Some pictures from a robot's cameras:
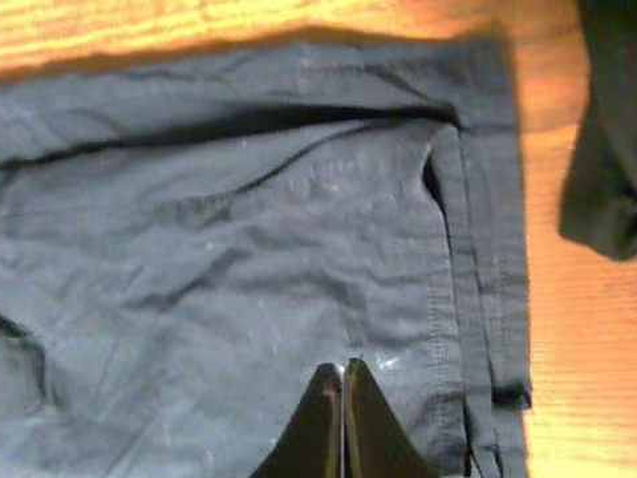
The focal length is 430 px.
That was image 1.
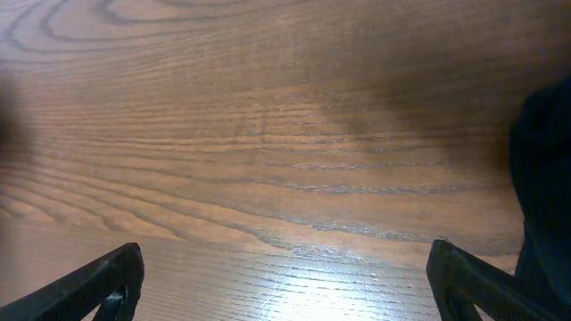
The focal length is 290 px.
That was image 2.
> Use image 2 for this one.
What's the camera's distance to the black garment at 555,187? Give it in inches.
5.3 inches
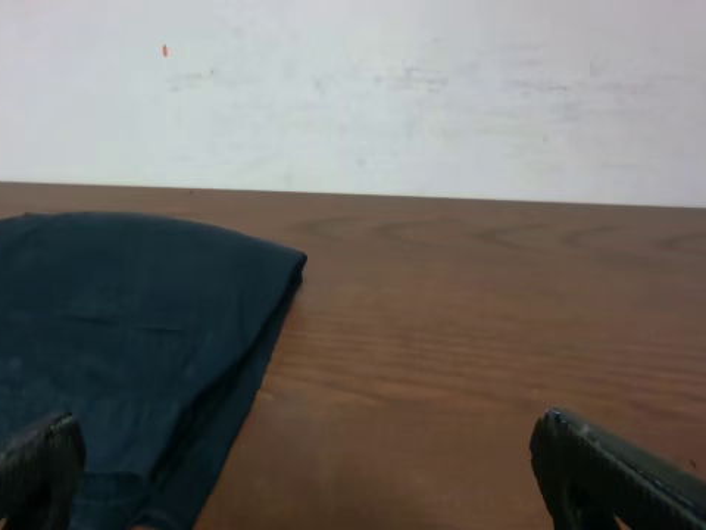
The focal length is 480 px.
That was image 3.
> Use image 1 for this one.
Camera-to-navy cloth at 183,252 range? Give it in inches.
9.6 inches
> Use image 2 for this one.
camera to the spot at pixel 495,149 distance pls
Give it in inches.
6.6 inches
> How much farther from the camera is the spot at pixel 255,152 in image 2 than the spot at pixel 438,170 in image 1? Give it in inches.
1.4 inches
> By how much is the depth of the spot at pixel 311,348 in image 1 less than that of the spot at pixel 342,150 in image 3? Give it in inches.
13.5 inches
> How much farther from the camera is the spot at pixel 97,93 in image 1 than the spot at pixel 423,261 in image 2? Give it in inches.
2.1 inches
